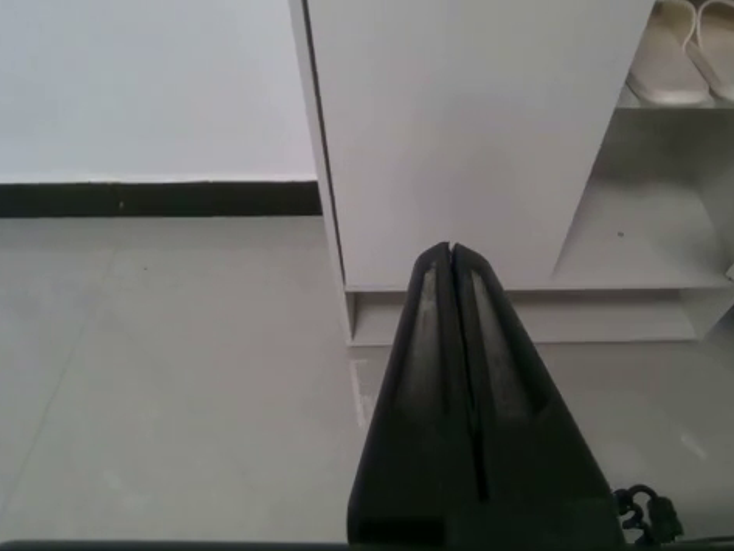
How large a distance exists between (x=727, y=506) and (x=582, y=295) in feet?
0.88

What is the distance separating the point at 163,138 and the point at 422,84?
42.5 cm

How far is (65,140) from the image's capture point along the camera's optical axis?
65.2cm

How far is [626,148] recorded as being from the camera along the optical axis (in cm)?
59.1

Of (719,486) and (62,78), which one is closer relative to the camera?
(719,486)

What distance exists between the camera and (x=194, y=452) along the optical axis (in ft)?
1.79

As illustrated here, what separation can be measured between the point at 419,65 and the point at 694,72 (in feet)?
0.83

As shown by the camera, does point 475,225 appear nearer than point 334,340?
Yes

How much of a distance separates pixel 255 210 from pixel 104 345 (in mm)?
251

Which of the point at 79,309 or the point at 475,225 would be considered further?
the point at 79,309

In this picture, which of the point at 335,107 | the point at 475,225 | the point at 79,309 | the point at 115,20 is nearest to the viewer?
the point at 335,107

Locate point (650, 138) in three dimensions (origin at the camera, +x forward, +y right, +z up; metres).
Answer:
(0.594, 0.348, 0.168)

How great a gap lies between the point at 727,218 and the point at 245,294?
562 millimetres

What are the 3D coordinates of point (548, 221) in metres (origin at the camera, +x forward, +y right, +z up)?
(0.431, 0.158, 0.047)

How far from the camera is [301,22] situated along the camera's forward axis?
30.9 cm

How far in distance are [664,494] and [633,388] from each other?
11.8 centimetres

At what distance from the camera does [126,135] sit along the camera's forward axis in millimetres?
645

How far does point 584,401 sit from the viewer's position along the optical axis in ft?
1.83

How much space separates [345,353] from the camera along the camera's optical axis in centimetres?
60.5

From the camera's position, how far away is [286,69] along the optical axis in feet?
1.88

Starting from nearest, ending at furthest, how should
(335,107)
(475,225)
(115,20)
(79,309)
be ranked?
(335,107) < (475,225) < (115,20) < (79,309)

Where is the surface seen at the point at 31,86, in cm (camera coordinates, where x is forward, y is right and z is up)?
(60.3, -37.9, 21.5)

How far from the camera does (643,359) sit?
58.6 centimetres
